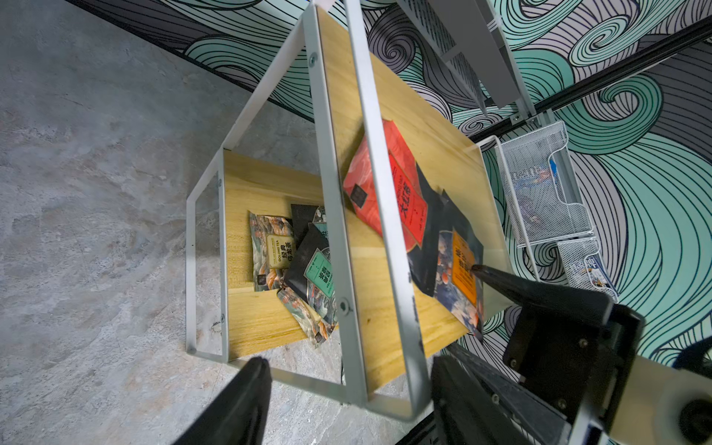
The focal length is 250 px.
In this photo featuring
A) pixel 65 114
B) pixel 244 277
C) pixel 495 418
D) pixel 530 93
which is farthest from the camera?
pixel 530 93

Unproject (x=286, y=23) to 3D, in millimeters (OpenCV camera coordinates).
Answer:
(-112, -329, 431)

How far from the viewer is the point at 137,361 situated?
29.8 centimetres

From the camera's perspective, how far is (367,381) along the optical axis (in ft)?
0.35

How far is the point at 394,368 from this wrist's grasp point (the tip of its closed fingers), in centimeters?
3.5

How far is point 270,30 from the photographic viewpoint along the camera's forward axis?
17.21 inches

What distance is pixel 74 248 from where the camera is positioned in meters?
0.28

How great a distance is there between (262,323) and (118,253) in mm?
218

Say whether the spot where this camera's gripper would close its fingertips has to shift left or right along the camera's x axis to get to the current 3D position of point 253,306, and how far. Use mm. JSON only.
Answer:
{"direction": "left", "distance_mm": 98}

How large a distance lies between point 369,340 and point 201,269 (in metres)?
0.34

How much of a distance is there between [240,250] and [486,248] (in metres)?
0.26

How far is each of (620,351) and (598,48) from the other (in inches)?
26.88

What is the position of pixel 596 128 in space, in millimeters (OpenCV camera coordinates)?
(615, -232, 624)

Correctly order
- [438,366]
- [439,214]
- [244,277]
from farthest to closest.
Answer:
[244,277]
[439,214]
[438,366]

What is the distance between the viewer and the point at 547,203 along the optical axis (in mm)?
624

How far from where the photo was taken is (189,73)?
1.404 ft

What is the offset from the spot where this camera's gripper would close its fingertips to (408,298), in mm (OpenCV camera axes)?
(22, -24, 2)

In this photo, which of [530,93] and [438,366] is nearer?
[438,366]

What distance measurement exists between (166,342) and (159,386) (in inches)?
1.85

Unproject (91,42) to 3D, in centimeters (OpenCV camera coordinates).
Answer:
(-35.6, -23.8, 34.1)

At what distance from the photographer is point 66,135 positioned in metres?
0.30

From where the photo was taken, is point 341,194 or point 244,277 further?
point 244,277

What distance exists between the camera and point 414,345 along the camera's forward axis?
0.09m

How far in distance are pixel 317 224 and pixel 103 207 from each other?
10.50 inches

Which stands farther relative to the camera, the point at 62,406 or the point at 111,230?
the point at 111,230

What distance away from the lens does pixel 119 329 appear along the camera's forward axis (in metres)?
0.29

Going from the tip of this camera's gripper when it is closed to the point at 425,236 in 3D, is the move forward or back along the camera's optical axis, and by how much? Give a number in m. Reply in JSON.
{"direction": "forward", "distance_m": 0.081}
